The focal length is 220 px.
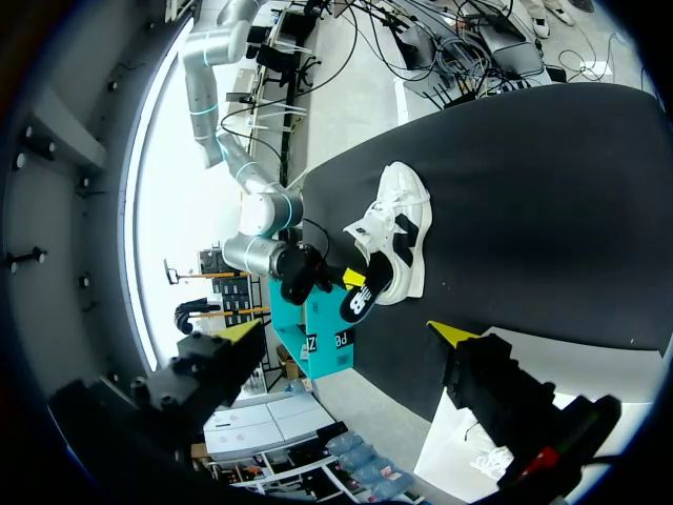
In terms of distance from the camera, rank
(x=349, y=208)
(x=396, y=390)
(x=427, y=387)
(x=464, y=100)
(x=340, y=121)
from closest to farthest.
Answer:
1. (x=427, y=387)
2. (x=396, y=390)
3. (x=349, y=208)
4. (x=464, y=100)
5. (x=340, y=121)

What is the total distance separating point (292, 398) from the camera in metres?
2.846

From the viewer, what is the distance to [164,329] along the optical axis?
2.470 m

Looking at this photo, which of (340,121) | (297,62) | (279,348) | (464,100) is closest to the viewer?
(464,100)

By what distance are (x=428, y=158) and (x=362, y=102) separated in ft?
5.634

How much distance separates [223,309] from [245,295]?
376mm

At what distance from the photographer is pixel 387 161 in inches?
19.79

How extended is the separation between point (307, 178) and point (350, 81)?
5.517 ft

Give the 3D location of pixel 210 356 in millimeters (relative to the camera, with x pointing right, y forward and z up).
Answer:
(-45, 60, -37)

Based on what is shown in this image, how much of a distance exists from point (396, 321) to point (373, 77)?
1.973 m

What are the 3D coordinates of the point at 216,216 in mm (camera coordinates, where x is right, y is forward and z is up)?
(-1820, 2827, 451)

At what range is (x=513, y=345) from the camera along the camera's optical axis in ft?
0.722

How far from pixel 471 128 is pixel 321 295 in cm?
52.2

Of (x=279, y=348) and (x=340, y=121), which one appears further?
(x=279, y=348)

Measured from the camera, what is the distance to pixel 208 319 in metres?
2.674

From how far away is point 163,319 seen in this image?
246.5cm

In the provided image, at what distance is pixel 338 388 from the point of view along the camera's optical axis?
234.4cm

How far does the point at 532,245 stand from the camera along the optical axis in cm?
24.1

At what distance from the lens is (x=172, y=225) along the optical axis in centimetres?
249.4

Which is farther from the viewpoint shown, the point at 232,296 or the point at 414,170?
the point at 232,296

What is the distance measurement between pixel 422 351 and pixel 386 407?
1.737m

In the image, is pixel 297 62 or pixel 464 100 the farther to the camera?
pixel 297 62

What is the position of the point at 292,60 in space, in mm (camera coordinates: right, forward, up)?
(-702, 2285, 2687)
